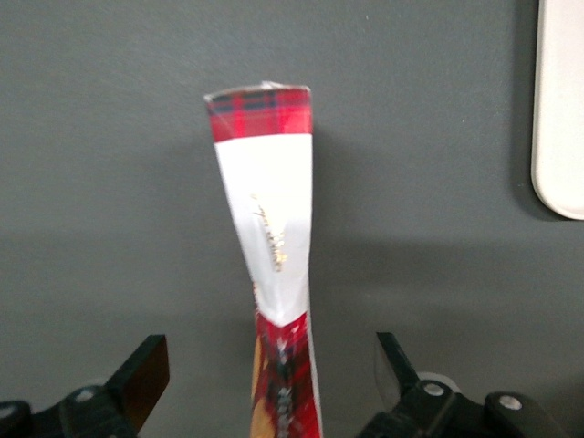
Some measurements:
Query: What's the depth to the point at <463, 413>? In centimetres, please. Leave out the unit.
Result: 9.8
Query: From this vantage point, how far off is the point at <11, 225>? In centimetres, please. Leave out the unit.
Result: 24.5
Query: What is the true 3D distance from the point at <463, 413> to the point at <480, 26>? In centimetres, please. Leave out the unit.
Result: 22.7
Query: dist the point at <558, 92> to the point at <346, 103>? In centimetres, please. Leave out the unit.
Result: 13.7
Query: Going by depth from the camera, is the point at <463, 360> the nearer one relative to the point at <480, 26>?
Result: No.
